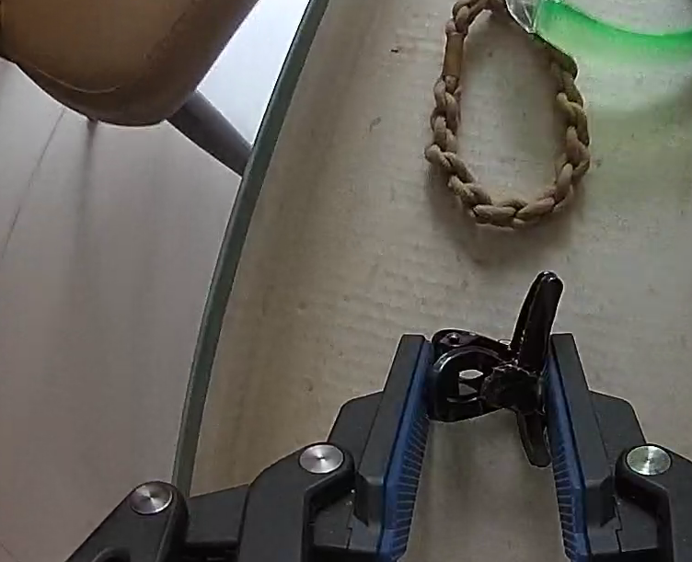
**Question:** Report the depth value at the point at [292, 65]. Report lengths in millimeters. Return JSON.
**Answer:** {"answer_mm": 120}

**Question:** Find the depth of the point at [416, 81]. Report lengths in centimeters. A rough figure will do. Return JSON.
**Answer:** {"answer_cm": 14}

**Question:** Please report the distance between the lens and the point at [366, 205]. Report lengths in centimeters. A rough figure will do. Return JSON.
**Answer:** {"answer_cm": 14}

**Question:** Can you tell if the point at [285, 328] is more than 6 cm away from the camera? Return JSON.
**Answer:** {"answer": true}

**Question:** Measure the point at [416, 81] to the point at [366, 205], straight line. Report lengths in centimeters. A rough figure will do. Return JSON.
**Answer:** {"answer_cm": 4}

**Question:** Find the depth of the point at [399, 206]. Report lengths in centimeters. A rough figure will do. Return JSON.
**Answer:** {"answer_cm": 14}

